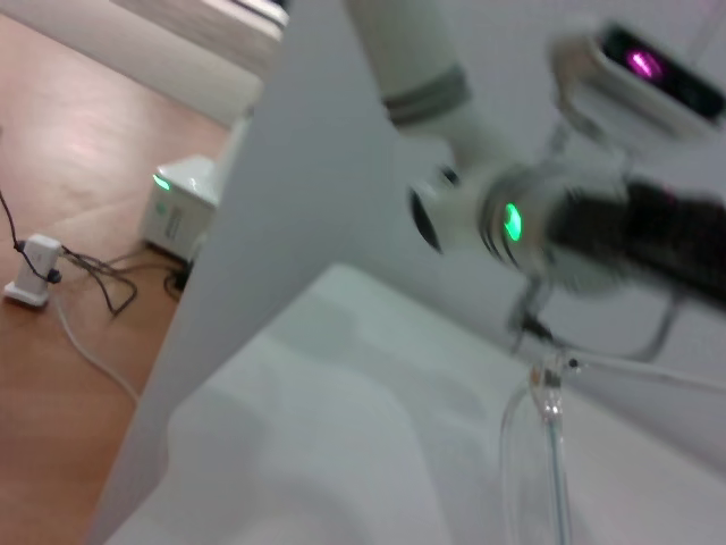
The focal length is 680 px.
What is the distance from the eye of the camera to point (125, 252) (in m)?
2.308

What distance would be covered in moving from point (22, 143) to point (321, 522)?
9.011ft

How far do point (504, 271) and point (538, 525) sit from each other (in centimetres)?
32.5

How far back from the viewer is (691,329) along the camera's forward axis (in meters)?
0.739

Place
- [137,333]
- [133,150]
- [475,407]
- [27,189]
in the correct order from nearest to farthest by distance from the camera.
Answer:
[475,407] < [137,333] < [27,189] < [133,150]

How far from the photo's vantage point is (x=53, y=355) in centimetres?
165.8

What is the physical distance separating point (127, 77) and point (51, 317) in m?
2.847

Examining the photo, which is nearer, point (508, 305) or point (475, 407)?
point (475, 407)

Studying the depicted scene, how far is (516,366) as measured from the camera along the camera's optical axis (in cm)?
75.8

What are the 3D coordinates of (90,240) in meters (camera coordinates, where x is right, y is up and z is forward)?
(-0.923, 0.114, 2.280)

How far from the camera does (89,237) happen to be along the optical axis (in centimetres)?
228.3

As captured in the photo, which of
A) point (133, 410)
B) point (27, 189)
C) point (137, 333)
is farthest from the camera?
point (27, 189)

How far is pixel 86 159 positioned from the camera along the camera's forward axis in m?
2.863

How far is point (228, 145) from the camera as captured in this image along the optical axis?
2308 millimetres

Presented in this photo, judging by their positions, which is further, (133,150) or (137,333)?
(133,150)

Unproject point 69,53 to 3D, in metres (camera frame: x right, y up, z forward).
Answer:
(-1.768, 1.299, 4.082)

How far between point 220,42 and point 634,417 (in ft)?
16.972

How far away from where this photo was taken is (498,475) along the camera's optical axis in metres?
0.538

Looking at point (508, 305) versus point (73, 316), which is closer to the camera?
point (508, 305)

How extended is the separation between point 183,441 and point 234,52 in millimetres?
5394

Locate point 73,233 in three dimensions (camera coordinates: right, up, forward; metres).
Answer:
(-0.971, 0.135, 2.264)

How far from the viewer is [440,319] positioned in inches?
30.23

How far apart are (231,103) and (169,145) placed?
3.815 ft
